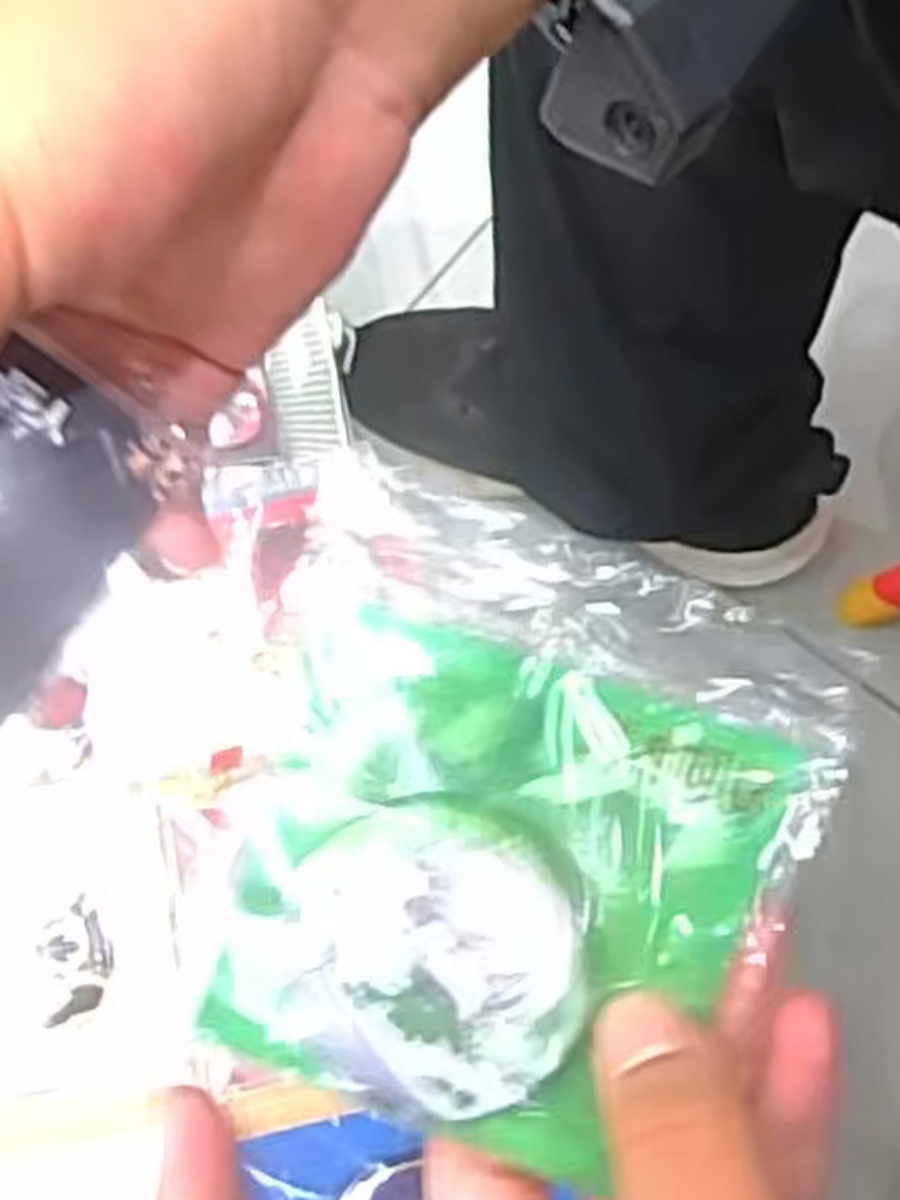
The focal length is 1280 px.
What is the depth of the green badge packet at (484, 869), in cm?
23.0
